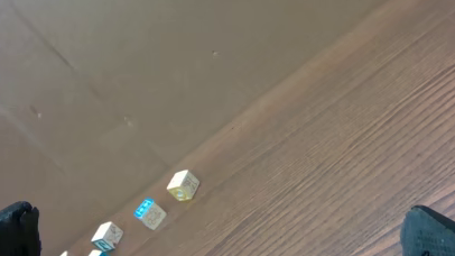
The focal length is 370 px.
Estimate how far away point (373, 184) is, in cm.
33.0
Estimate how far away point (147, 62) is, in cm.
60.0
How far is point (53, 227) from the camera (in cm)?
68.7
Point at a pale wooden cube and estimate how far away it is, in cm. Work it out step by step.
Position in the image: (183, 184)
Opposite edges: (173, 176), (193, 196)
Apparent size = sqrt((193 - 173)^2 + (196 - 176)^2) = 28 px
True size ≈ 4.0 cm
Depth = focal length * true size / apparent size = 370 * 4.0 / 28 = 52.9 cm
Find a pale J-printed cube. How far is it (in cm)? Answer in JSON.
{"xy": [150, 213], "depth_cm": 51.9}
